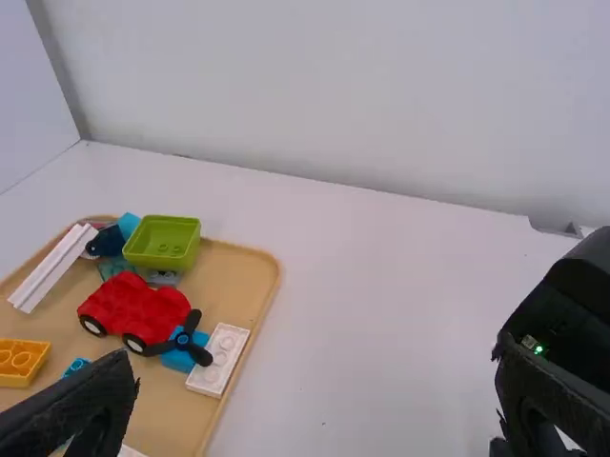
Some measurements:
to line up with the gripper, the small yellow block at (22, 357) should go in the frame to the right.
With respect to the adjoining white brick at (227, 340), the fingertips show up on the right side of the frame.
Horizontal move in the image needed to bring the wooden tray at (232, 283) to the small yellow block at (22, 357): left.
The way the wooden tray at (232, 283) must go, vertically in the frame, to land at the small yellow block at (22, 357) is down.
